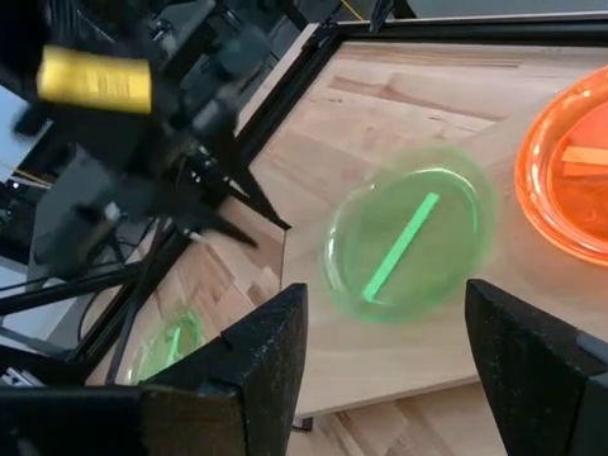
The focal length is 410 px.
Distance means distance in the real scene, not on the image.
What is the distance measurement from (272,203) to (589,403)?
559 mm

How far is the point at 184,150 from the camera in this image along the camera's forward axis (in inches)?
10.35

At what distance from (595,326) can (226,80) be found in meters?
0.256

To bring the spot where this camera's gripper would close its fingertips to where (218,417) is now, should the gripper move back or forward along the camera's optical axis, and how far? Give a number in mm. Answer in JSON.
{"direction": "back", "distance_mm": 55}

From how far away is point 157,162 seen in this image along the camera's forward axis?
259 mm

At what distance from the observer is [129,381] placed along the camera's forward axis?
62.2 centimetres

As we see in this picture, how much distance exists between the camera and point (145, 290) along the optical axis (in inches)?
28.52

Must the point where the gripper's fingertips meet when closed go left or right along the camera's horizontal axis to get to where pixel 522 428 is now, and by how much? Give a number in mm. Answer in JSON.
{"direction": "right", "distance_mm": 18}

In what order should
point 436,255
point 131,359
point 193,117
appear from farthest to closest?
point 131,359 → point 436,255 → point 193,117

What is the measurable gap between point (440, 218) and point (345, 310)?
11.0cm

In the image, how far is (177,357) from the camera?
0.570m

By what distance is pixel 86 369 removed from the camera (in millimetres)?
728

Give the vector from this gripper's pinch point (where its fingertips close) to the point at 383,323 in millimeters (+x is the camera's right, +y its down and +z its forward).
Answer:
(39, 55, 204)

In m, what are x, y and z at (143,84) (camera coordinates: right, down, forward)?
(-0.084, -0.076, 0.227)

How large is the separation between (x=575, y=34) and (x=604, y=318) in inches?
11.66

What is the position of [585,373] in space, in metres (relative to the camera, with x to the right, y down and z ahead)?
(0.041, 0.021, 0.056)

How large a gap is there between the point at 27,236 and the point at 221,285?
326.0 cm

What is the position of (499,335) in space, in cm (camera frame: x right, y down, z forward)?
(4.0, 2.2, 8.0)

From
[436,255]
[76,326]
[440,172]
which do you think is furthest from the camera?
[76,326]

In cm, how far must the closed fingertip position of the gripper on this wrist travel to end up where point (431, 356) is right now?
18.9

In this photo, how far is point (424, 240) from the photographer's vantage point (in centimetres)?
32.3

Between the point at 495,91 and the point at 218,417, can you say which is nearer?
the point at 218,417

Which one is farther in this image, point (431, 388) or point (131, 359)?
point (131, 359)

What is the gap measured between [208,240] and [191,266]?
49 mm

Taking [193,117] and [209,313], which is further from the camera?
[209,313]

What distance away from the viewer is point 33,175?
3.030 metres

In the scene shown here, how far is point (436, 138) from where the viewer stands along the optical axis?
439 mm
